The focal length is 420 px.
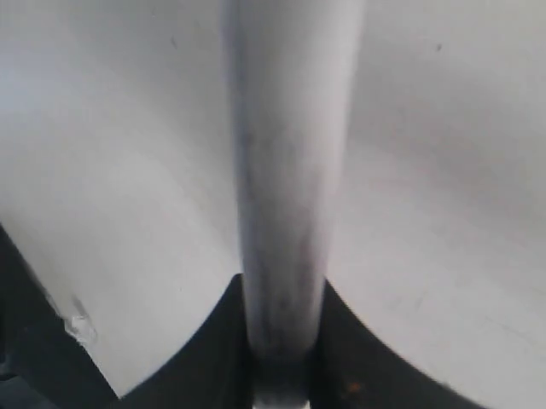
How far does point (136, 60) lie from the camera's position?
19.7 cm

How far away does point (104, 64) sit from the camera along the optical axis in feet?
0.703

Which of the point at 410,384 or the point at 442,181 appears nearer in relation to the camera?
the point at 410,384

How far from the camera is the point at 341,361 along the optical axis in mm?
74

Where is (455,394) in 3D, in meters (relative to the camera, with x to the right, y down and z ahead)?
(0.028, 0.031, 0.064)

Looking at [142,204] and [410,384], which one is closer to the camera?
[410,384]

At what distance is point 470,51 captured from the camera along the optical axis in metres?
0.109

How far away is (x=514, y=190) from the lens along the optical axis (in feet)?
0.357

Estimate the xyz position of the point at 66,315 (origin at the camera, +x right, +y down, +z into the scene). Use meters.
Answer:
(-0.156, 0.098, 0.324)

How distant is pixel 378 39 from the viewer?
0.123 metres

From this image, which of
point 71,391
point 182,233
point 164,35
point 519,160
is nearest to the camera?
point 519,160

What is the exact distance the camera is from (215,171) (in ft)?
0.591

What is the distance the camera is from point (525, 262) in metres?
0.111

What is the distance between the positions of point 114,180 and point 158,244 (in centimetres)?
4.5

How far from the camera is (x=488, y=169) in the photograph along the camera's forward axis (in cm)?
11.2

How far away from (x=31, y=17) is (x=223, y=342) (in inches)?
9.89

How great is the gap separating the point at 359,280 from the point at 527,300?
5.0 centimetres

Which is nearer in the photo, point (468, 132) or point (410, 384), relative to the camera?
point (410, 384)

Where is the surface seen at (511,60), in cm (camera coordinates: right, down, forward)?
(5.9, -3.1, 10.4)

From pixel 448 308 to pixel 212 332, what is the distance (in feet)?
0.253

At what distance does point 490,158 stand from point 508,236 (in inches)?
0.83

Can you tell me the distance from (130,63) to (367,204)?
0.436 ft

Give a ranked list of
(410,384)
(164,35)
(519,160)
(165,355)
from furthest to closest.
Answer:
(165,355)
(164,35)
(519,160)
(410,384)
